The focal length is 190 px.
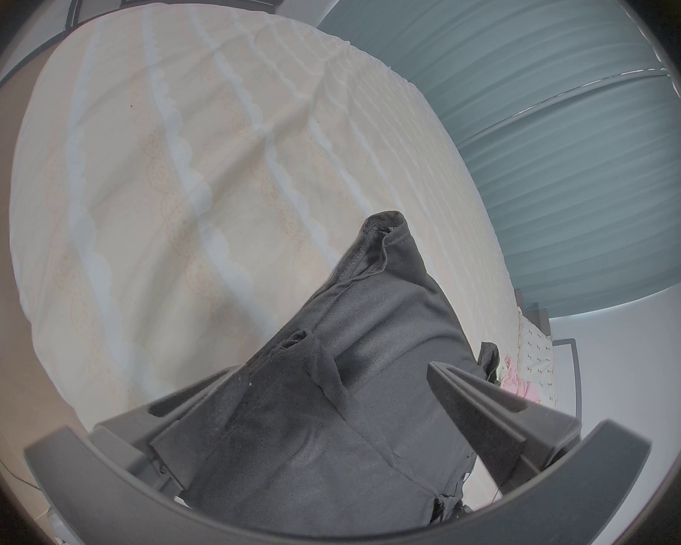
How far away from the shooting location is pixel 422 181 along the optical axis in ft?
1.133

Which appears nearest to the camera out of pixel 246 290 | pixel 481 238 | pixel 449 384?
pixel 449 384

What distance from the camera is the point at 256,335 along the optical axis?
11.4 centimetres

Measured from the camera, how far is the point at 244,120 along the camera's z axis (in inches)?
5.32

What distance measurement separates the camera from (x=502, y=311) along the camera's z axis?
0.638m

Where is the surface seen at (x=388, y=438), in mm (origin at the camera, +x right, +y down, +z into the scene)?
(50, 170, 159)

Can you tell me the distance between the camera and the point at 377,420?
155 millimetres

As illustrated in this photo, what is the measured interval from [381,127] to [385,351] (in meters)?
0.365

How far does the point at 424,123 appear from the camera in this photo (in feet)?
1.817

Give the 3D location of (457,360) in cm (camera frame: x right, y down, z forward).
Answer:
(18.9, 14.2, 27.1)

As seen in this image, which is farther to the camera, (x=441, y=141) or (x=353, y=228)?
(x=441, y=141)

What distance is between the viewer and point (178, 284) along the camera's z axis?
8.9cm

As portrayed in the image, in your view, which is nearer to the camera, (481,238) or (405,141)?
(405,141)

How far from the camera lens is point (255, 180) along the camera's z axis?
13.5 centimetres

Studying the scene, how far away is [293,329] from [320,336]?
0.022 meters

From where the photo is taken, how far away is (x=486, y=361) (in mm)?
363

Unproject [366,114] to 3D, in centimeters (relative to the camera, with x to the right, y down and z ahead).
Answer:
(4.6, -27.5, 28.0)

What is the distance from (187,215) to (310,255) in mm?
92

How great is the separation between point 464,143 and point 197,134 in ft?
5.274

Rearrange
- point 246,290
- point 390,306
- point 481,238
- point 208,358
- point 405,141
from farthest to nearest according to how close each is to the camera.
point 481,238 → point 405,141 → point 390,306 → point 246,290 → point 208,358

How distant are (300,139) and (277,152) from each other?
38 millimetres

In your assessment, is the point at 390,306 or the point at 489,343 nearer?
the point at 390,306

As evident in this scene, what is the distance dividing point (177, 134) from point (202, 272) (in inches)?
4.28
